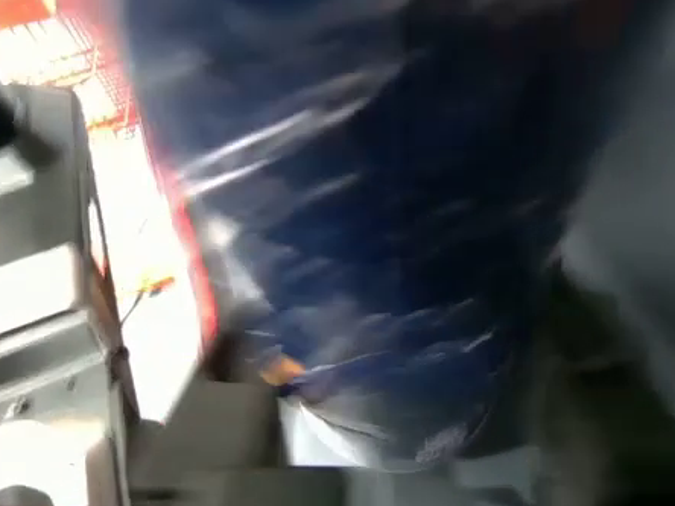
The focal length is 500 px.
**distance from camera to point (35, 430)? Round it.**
0.32 meters

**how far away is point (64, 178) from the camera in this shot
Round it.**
0.41 meters

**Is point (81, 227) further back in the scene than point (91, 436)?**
yes

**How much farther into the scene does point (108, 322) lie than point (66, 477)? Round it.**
0.07 meters

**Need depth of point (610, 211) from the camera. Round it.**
0.20 meters

